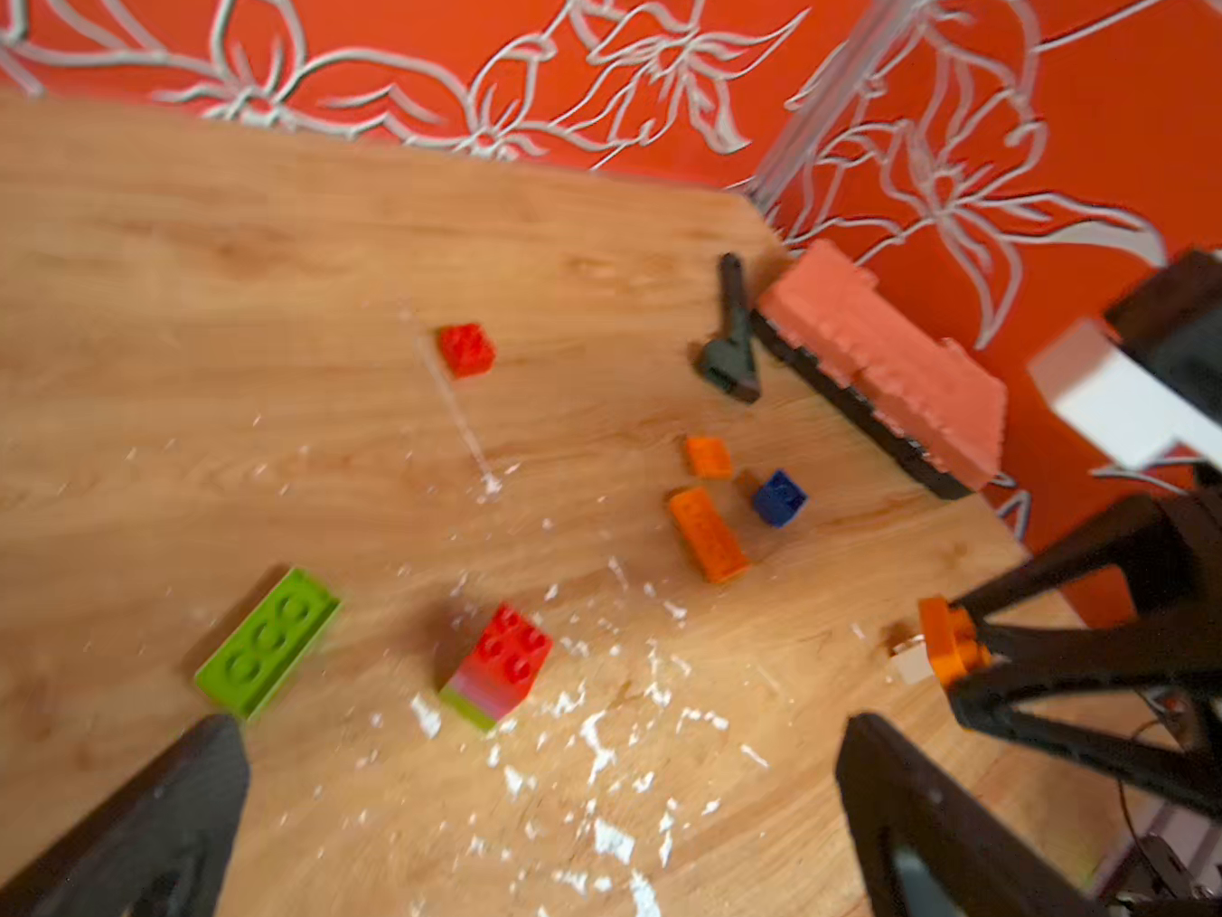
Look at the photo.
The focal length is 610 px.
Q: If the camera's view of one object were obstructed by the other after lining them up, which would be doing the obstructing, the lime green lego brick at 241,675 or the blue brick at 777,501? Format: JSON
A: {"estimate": "the lime green lego brick"}
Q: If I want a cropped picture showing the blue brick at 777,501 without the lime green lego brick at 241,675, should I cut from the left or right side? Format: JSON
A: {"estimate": "left"}
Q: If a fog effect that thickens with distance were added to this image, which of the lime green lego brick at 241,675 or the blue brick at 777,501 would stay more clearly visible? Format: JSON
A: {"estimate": "the lime green lego brick"}
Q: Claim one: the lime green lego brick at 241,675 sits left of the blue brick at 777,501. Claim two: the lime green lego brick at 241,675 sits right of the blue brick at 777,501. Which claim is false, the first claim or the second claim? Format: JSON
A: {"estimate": "the second claim"}
